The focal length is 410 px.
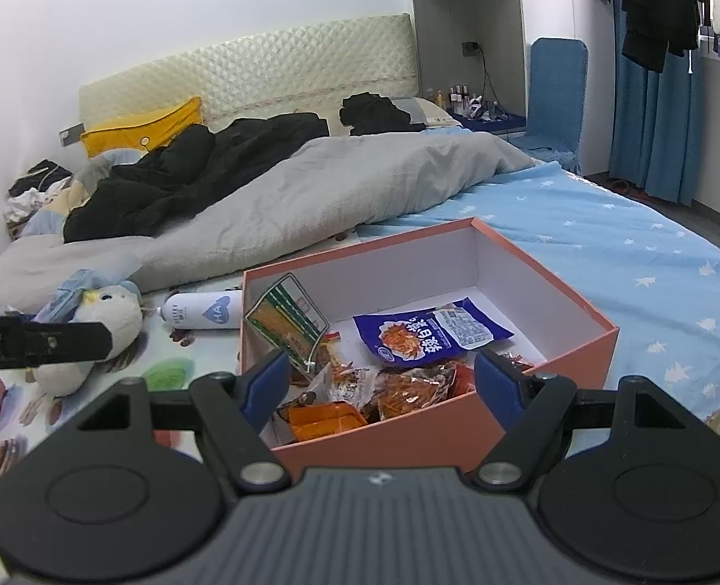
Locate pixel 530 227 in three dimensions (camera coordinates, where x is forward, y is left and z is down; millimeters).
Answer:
(743, -334, -125)

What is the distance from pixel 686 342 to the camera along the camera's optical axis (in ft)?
1.348

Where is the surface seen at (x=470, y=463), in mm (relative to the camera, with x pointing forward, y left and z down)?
(337, -98, 157)

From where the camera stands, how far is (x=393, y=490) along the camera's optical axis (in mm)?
55

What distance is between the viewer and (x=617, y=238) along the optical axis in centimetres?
65.9

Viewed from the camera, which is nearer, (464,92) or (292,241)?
(292,241)

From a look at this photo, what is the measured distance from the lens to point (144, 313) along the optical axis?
2.249 feet

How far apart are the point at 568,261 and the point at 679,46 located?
1.206m

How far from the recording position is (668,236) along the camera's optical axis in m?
0.638

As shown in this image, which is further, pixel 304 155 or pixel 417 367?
pixel 304 155

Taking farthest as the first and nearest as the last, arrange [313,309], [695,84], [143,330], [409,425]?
1. [695,84]
2. [143,330]
3. [313,309]
4. [409,425]

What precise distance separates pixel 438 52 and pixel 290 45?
0.816 meters

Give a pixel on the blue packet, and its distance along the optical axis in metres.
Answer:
(430, 334), 0.497 metres

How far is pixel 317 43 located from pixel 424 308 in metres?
1.751

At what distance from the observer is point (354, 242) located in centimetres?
79.0

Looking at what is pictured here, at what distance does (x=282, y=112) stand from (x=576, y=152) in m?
1.432

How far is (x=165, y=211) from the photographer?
807 millimetres

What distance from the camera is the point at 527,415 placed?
0.074m

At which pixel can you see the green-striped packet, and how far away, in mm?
[285, 317], 515 mm
